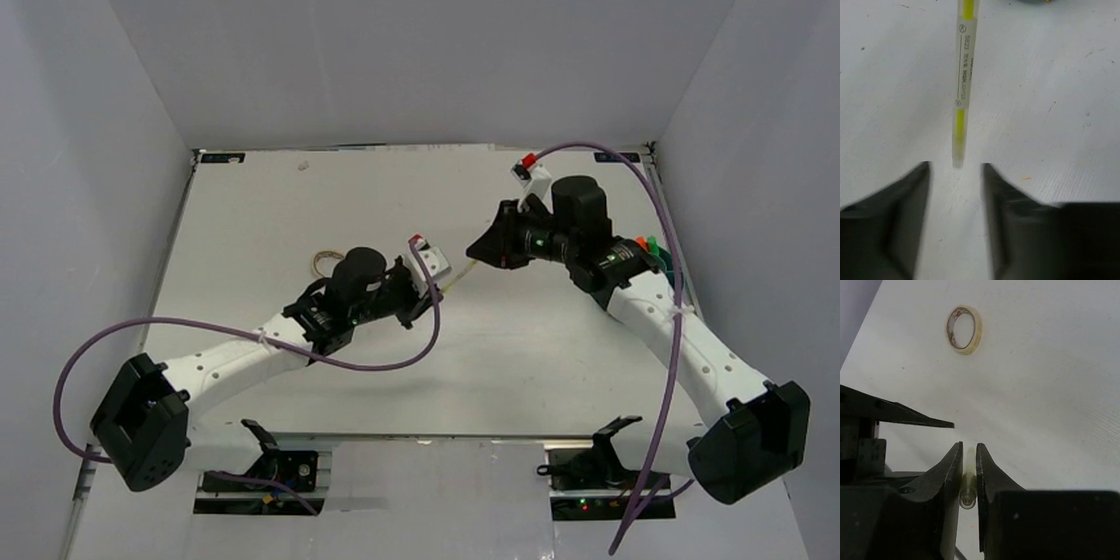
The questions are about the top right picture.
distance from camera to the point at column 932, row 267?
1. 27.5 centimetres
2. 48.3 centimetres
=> 1.
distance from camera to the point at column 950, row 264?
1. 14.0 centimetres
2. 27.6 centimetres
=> 2.
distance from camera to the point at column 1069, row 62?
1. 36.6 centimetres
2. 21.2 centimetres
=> 1.
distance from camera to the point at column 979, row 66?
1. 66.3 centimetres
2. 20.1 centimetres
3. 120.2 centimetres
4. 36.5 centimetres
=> 4.
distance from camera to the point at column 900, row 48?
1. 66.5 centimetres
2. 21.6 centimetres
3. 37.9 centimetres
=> 3.
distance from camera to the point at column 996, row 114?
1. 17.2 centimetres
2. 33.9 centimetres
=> 2.
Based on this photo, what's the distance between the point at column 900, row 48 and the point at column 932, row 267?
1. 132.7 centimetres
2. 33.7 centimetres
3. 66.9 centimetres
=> 2.
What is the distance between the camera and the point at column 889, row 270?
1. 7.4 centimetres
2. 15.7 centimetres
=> 1.
